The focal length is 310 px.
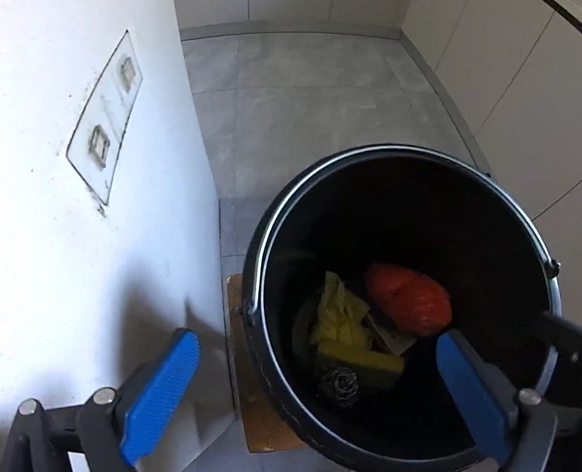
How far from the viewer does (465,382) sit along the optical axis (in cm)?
7.8

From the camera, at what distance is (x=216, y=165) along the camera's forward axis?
102.1cm

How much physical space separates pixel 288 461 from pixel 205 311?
46.6 cm

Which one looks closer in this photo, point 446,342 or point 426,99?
point 446,342

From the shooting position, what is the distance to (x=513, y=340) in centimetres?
20.0

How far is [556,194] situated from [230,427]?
3.799 feet

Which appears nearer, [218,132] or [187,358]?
[187,358]

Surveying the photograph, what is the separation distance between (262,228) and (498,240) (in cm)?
20.2

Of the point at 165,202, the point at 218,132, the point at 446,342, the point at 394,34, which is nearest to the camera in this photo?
the point at 446,342

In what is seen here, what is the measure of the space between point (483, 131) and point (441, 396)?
112.8cm

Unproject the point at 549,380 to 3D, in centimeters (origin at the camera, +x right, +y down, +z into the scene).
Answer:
(18.2, 10.2, 14.3)

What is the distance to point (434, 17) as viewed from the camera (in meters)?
1.083

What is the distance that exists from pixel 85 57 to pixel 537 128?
1097 mm

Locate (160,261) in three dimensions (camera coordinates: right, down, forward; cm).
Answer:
(-16.7, 3.1, 37.0)

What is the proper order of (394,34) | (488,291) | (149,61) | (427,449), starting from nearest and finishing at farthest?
(427,449)
(488,291)
(149,61)
(394,34)

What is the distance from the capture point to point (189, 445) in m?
0.327

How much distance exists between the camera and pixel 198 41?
1.384m

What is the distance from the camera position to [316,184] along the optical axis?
0.670 feet

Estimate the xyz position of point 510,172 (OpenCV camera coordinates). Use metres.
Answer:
(0.775, -0.237, 0.881)

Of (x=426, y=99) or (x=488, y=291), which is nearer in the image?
(x=488, y=291)

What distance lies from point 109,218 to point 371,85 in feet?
4.370

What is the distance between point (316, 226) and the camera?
0.262 metres

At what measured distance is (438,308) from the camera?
0.284 metres
